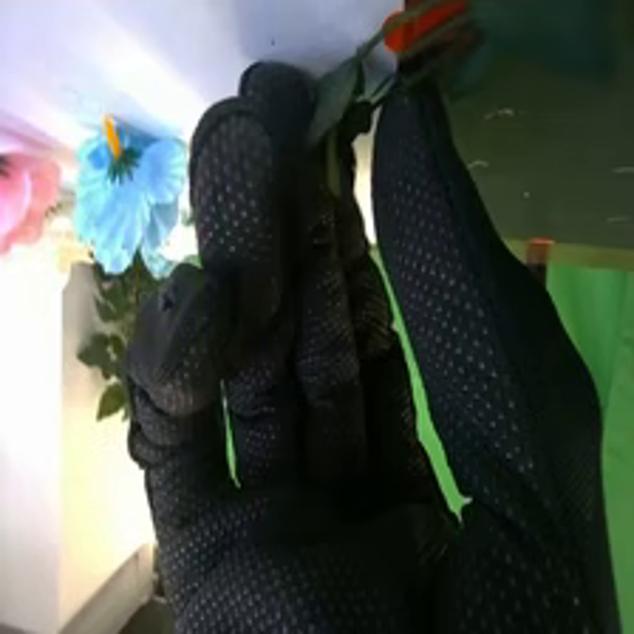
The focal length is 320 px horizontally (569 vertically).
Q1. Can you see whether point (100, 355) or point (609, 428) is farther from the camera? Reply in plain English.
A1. Point (100, 355) is more distant.

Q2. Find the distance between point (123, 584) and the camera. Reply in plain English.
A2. It's about 10.4 ft away.

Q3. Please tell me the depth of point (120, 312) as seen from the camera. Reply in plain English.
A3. Estimated at 8.9 ft.

